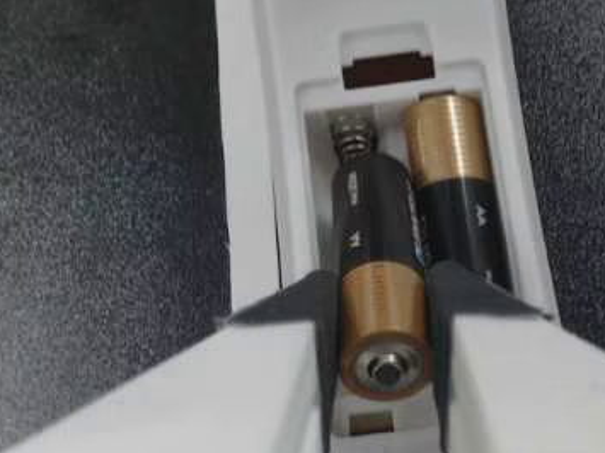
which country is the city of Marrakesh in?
Morocco
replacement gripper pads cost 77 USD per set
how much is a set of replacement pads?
A set costs 77 USD.
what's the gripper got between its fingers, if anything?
a black and copper AA battery
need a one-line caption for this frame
A gripper handles an AA battery in the compartment of a white device on a dark surface.
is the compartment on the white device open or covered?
open, no cover on
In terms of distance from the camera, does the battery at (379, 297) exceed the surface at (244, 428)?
Yes
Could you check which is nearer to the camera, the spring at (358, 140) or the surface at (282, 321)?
The surface at (282, 321)
